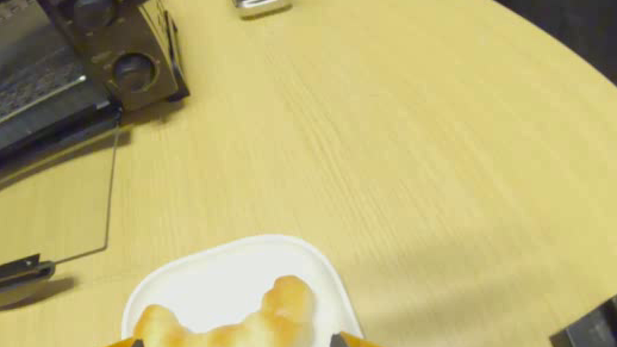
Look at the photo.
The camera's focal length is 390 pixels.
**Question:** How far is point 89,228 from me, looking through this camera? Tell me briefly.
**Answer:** The distance between the lens and point 89,228 is 25.9 centimeters.

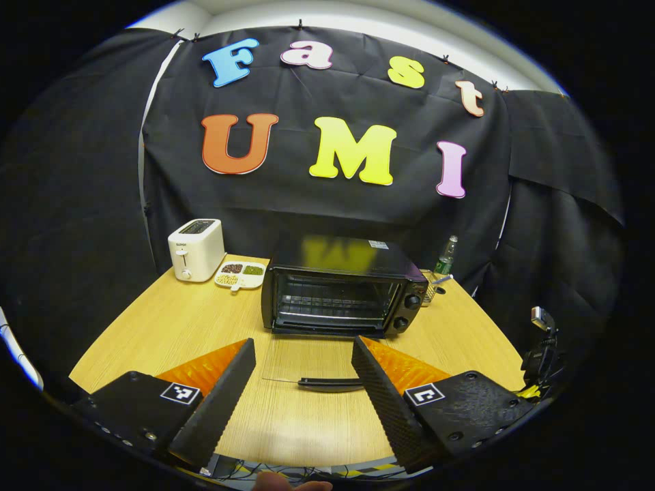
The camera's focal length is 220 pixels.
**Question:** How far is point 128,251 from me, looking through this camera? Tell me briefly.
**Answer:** The distance between the lens and point 128,251 is 57.9 centimeters.

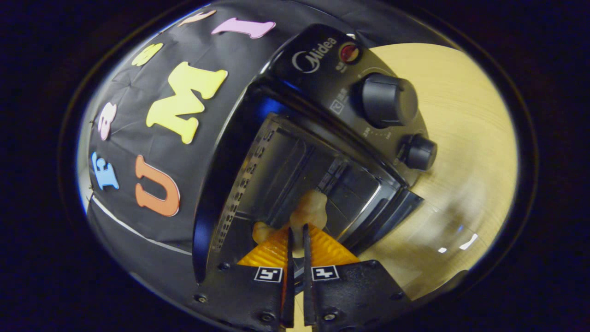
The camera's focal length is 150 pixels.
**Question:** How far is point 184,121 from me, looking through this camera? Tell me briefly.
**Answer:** The distance between the lens and point 184,121 is 44.4 centimeters.

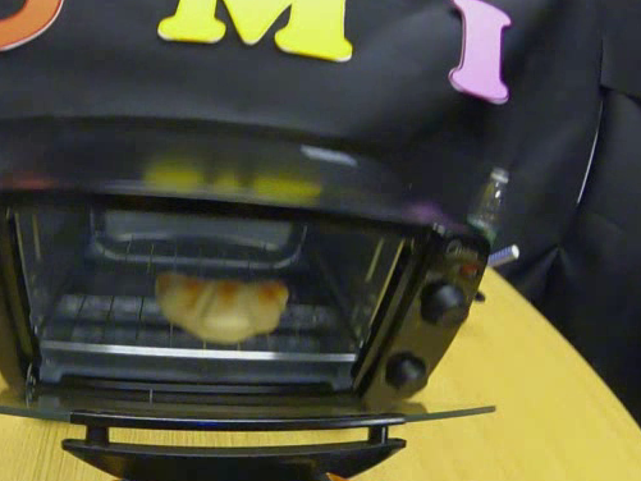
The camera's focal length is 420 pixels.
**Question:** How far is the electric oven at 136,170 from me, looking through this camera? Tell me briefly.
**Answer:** The distance between the lens and the electric oven at 136,170 is 21.9 centimeters.

